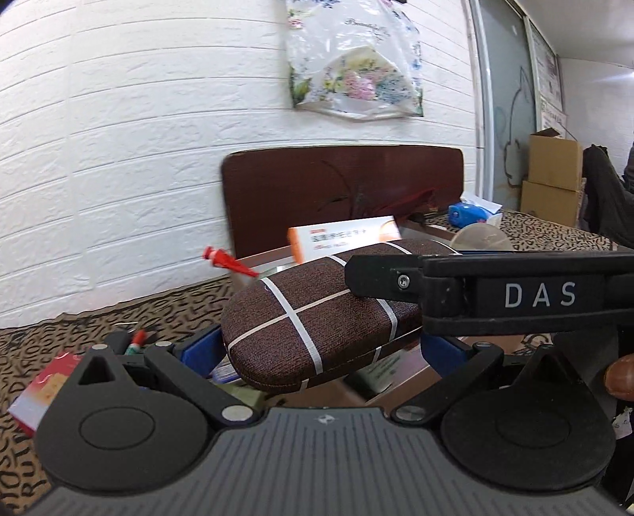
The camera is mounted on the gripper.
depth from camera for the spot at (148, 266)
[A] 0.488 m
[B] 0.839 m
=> [A]
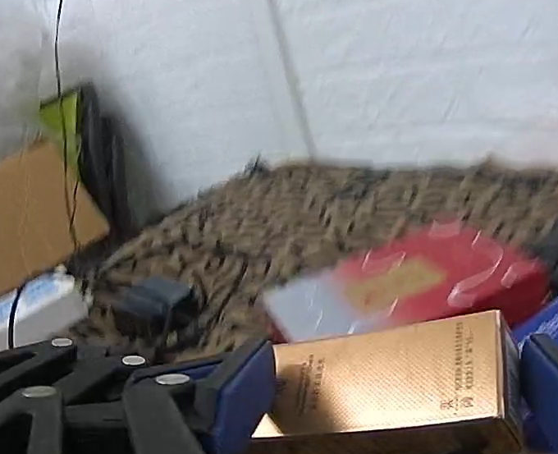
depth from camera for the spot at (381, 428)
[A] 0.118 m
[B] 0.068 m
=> [A]
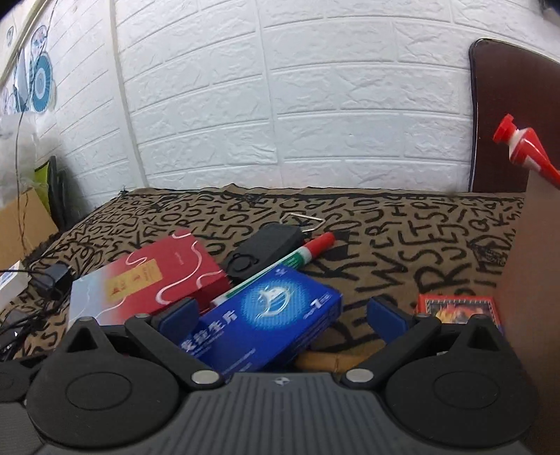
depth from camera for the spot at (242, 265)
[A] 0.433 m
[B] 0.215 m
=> [B]
